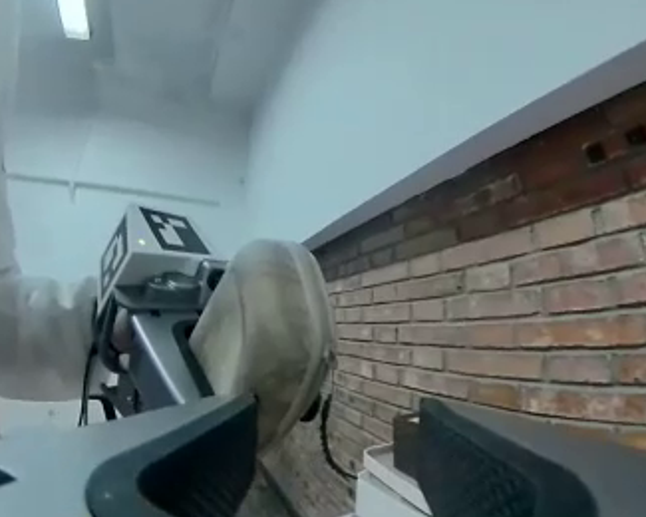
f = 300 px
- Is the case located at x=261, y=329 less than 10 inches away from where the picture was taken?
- Yes
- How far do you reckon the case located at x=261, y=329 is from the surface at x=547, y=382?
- 21.1 inches
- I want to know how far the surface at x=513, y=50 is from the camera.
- 15.3 inches
